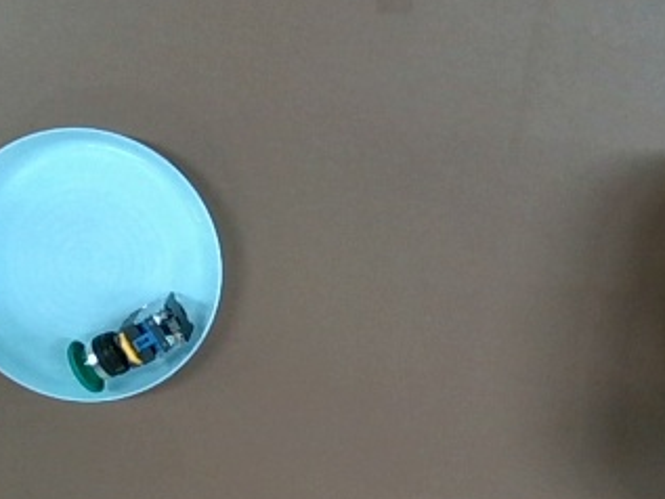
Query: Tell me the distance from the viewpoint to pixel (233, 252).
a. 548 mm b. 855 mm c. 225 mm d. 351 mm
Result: a.
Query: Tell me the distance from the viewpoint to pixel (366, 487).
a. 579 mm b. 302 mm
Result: a.
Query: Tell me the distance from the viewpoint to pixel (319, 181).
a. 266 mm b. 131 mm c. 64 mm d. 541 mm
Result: d.
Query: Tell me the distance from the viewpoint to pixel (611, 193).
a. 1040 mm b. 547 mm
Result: b.
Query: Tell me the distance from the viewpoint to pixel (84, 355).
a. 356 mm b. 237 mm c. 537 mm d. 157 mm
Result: c.
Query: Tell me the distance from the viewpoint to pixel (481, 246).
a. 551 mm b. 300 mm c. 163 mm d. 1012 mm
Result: a.
